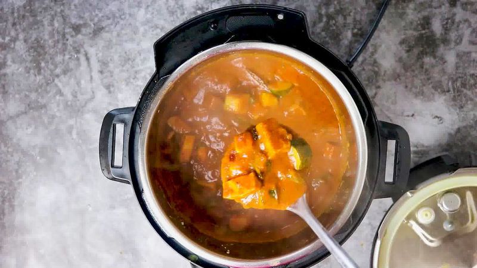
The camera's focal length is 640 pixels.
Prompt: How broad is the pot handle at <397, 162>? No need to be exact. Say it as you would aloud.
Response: thirty-one millimetres

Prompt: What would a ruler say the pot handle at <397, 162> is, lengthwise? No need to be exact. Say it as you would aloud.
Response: seventy-seven millimetres

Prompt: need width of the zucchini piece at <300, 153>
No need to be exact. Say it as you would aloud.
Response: twenty-one millimetres

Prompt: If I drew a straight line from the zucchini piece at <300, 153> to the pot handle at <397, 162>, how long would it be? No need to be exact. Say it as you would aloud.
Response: one hundred twenty millimetres

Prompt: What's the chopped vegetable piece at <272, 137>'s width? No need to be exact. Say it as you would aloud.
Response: twenty-six millimetres

